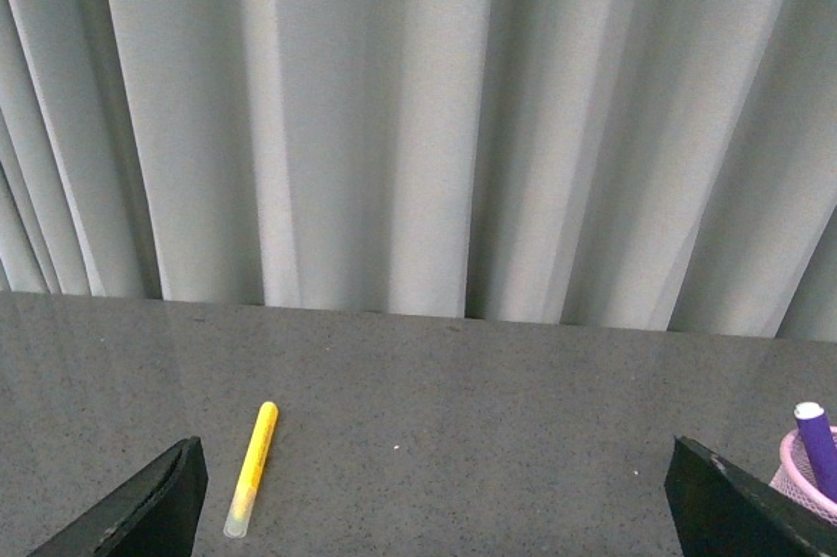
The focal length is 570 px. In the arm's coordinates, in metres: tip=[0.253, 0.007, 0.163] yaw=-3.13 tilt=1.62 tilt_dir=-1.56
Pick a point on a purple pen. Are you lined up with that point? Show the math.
Purple pen: at (817, 446)
Spot straight below the gripper: below the image
Offset right in the image ≈ 0.255 m
Offset up in the image ≈ 0.190 m
Image right, in the arm's axes = (cos(yaw), sin(yaw)) = (cos(-3.13), sin(-3.13)) = (-1.000, -0.012)
Image up, in the arm's axes = (-sin(yaw), cos(yaw)) = (0.012, -1.000)
Move = offset right × image right + offset up × image up = 0.255 × (-1.000, -0.012) + 0.190 × (0.012, -1.000) = (-0.253, -0.193) m
Goal = tip + move = (0.253, 0.007) + (-0.253, -0.193) = (0.000, -0.186) m
Distance to move = √((-0.253)² + (-0.193)²) = 0.318 m
Lined up (within 0.02 m)? 0.318 ≥ 0.02, so no
